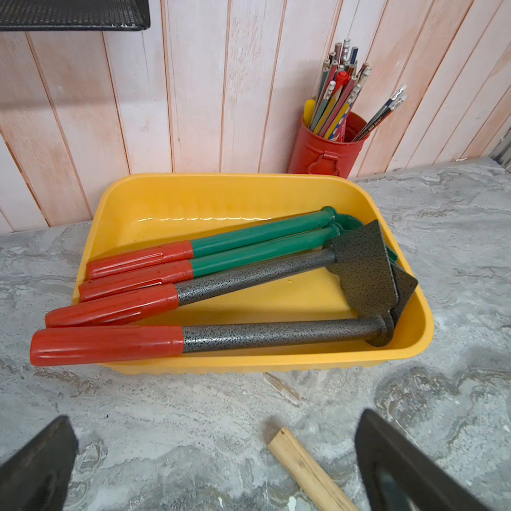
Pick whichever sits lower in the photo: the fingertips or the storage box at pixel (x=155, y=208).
the fingertips
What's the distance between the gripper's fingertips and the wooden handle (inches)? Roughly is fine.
8
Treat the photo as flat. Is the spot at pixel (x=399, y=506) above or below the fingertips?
below
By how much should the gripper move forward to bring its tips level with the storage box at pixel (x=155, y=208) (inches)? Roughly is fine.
13
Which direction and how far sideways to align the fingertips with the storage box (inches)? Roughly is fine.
3 left
